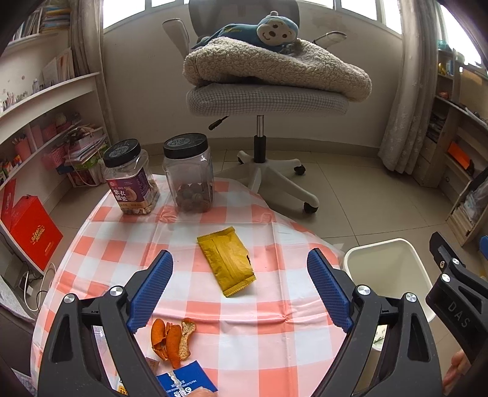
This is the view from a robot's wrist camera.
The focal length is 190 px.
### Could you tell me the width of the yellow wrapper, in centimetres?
7.2

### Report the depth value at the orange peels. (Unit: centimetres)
20.3

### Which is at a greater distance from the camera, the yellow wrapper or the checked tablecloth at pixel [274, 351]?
yellow wrapper

